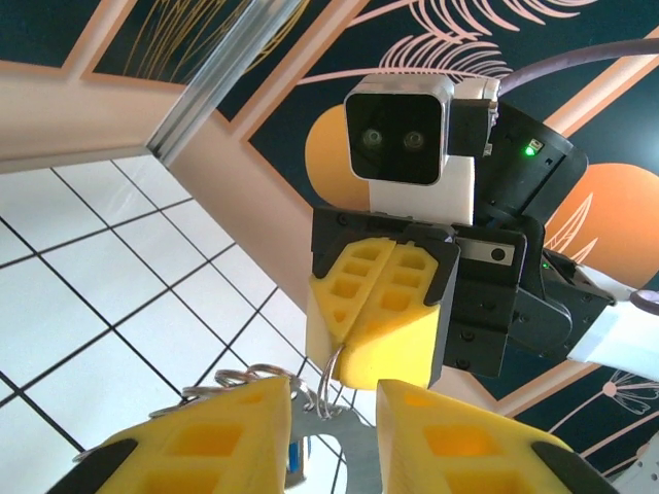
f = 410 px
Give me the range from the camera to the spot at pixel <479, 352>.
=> 19.2 cm
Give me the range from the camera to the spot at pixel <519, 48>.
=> 58.0 cm
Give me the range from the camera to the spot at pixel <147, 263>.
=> 48.9 cm
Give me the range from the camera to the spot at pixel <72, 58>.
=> 41.9 cm
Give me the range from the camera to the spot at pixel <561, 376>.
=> 71.7 cm
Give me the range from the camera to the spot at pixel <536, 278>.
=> 25.3 cm
